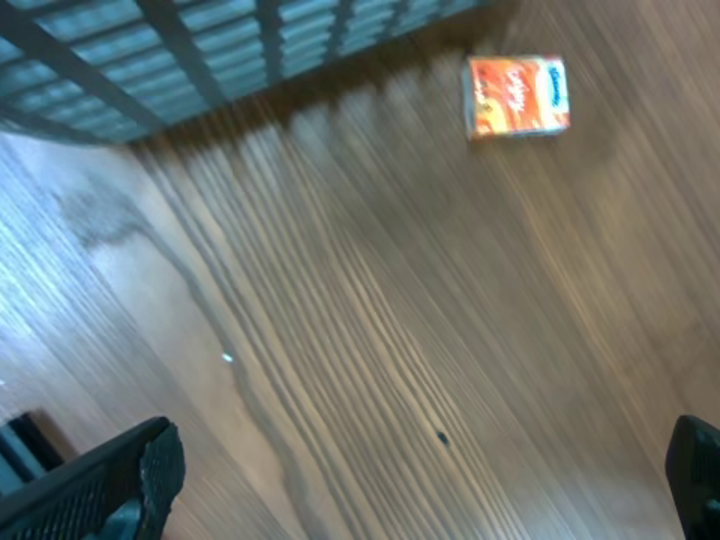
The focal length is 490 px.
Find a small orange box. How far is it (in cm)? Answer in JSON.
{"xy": [516, 84], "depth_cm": 34.4}
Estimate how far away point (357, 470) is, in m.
0.353
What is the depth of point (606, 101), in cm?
39.3
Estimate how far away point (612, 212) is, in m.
0.397
